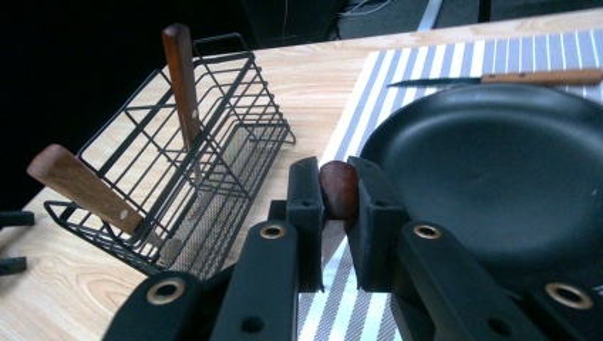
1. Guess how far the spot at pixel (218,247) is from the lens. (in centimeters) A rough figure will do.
It's roughly 31cm from the lens.
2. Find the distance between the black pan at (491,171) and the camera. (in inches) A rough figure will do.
It's 10in away.
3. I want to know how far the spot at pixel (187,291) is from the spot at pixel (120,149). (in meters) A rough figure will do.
It's about 0.26m.
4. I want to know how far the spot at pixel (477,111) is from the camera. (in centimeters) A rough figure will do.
I'd say 31cm.
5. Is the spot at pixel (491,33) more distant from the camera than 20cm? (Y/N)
Y.
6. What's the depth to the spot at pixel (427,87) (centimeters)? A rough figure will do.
37cm.
